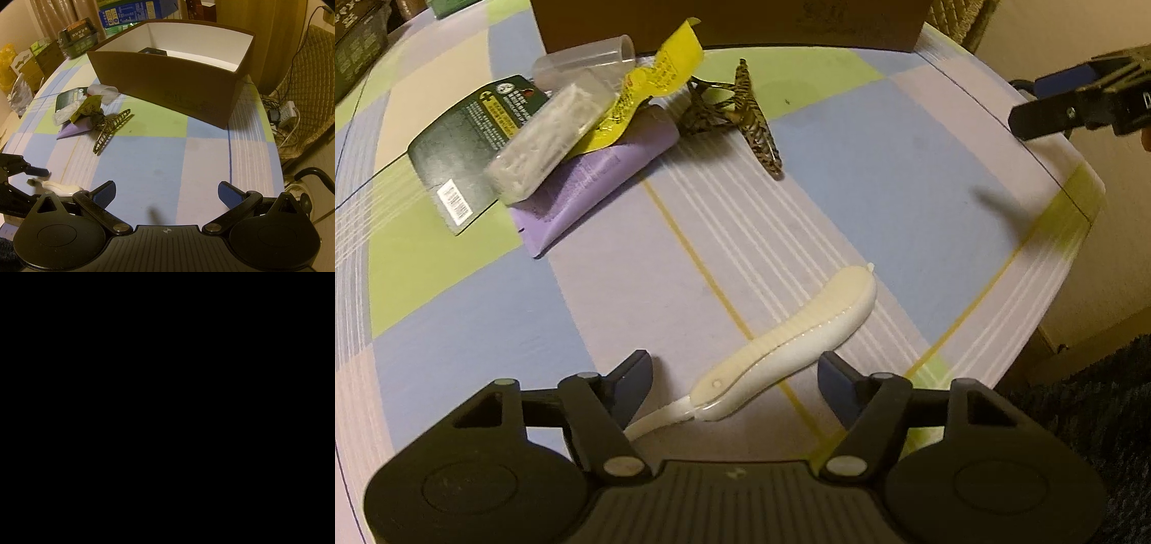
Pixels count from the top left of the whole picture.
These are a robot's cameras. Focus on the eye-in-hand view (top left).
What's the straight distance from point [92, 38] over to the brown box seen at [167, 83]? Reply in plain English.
Around 0.628 m, point to point.
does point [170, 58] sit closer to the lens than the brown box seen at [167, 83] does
Yes
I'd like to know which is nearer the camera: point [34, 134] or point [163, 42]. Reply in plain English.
point [34, 134]
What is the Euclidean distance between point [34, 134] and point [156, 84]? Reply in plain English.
About 0.384 m, straight-line.
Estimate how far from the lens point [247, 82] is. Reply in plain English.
I'd say 0.333 m.
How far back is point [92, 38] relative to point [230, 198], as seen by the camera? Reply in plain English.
About 0.459 m further away.
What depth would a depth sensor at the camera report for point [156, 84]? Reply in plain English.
About 0.268 m from the camera.
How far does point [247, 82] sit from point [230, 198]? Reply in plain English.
About 0.338 m apart.
